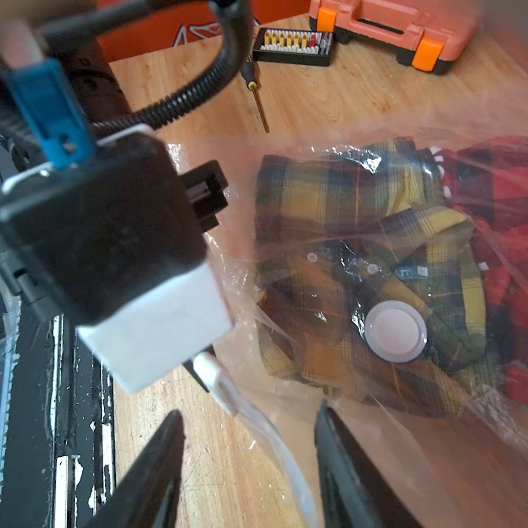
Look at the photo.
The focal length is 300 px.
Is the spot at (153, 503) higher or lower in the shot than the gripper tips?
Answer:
The spot at (153, 503) is lower in the shot.
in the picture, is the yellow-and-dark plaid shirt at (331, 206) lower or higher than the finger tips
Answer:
In the picture, the yellow-and-dark plaid shirt at (331, 206) appears higher than the finger tips.
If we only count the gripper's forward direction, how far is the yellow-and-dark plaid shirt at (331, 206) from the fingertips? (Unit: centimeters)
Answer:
33.2 centimeters in the pointing direction.
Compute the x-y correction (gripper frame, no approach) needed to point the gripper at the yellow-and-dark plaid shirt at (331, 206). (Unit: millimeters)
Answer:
It's 110 millimeters right and 32 millimeters down in the gripper's frame.
